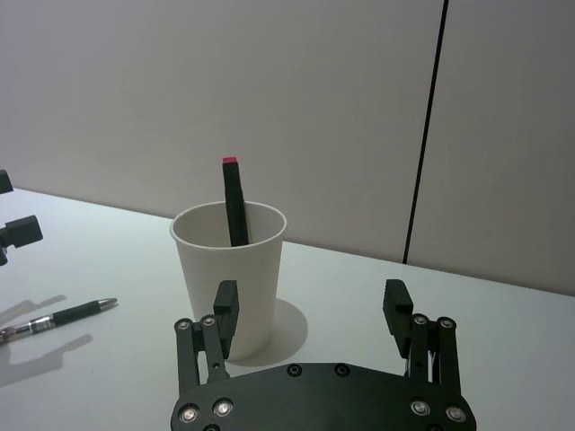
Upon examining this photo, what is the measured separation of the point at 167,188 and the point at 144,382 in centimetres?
32.0

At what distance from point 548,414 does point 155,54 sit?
543 millimetres

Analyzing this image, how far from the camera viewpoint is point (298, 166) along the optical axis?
44.7 cm

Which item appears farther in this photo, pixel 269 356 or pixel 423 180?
pixel 423 180

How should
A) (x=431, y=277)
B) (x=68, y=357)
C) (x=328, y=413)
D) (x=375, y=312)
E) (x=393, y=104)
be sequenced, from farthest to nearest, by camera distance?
(x=431, y=277)
(x=393, y=104)
(x=375, y=312)
(x=68, y=357)
(x=328, y=413)

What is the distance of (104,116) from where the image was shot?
20.52 inches

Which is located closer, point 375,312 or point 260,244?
point 260,244

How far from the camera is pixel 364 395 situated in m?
0.105

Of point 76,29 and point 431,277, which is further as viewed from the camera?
point 76,29

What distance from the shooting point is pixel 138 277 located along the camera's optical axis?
0.400 m

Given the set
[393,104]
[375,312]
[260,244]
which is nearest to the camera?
[260,244]

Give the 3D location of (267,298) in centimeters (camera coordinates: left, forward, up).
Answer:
(1.7, 27.8, -6.5)

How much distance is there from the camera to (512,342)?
31.9cm

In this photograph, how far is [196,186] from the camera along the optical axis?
0.514 metres

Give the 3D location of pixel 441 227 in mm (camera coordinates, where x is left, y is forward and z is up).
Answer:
(-179, 414, -14)

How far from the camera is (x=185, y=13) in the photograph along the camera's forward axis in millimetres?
419

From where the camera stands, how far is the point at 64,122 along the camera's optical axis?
1.816 feet

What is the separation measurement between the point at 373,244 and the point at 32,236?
0.357m

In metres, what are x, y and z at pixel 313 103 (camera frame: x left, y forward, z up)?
(-0.028, 0.410, 0.130)

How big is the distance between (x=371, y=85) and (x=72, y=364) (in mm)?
385

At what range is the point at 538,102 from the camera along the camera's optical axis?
333mm

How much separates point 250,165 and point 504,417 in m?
0.368

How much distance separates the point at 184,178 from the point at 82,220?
176 mm
